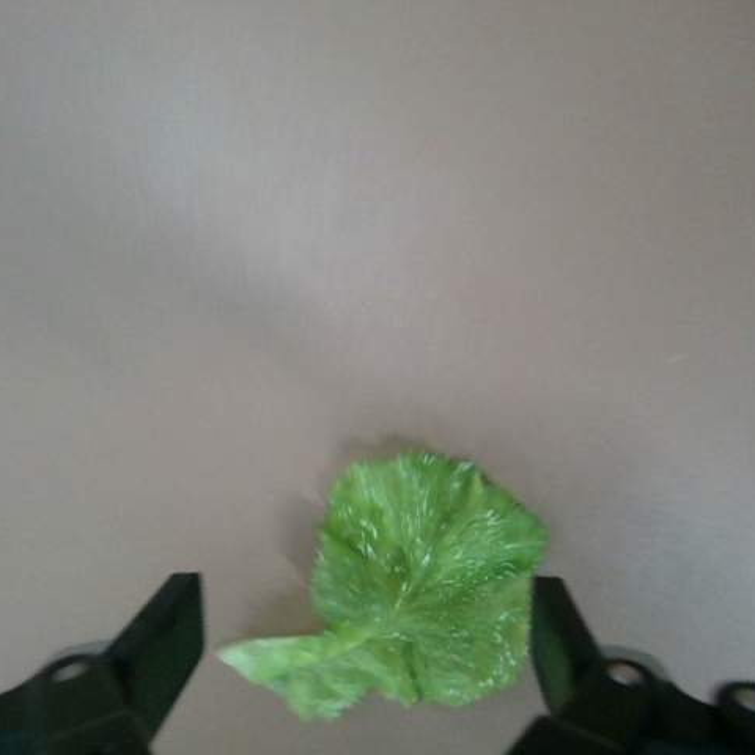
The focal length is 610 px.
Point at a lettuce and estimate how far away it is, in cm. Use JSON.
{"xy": [428, 554], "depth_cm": 29.7}
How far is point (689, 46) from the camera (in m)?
0.282
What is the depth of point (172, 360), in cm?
29.9
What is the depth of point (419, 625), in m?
0.297
